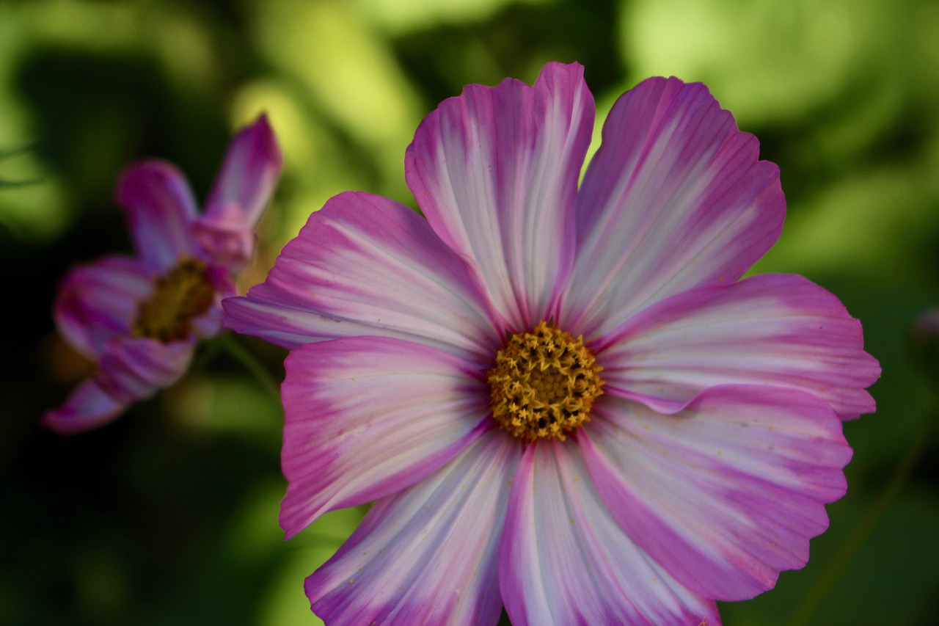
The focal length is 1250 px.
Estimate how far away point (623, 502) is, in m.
0.140
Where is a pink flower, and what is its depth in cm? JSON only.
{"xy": [560, 369], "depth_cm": 14.6}
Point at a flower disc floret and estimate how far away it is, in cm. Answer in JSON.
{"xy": [543, 384], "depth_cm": 14.5}
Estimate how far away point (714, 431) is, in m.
0.139
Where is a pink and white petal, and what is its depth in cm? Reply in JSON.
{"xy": [368, 283], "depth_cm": 13.9}
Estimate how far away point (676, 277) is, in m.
0.143
